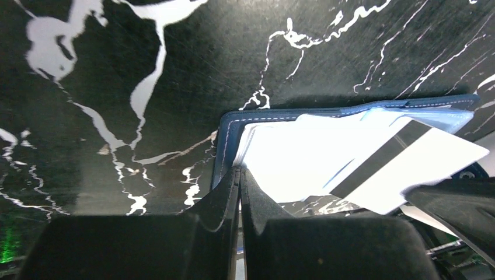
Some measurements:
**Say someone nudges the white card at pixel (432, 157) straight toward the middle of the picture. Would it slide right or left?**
left

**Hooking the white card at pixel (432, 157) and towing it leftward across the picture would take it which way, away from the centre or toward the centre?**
toward the centre

